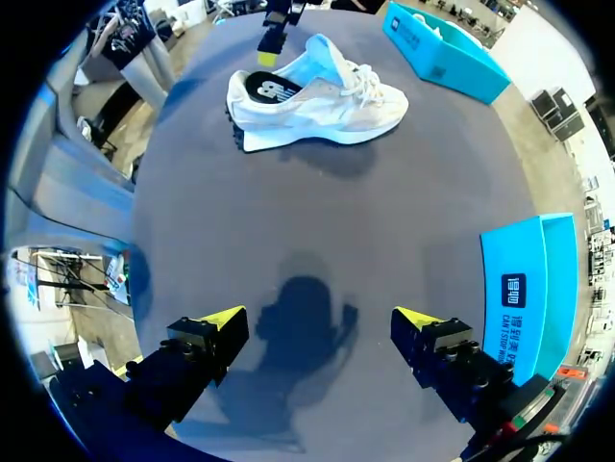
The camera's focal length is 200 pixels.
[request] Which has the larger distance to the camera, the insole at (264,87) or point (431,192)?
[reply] Point (431,192).
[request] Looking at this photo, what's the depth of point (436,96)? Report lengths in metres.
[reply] 0.346 m.
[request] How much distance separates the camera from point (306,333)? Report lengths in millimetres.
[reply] 247 mm.
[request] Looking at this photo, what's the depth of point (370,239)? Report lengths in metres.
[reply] 0.274 m.
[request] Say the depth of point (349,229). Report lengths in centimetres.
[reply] 27.4 cm.
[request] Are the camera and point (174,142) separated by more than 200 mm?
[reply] Yes.
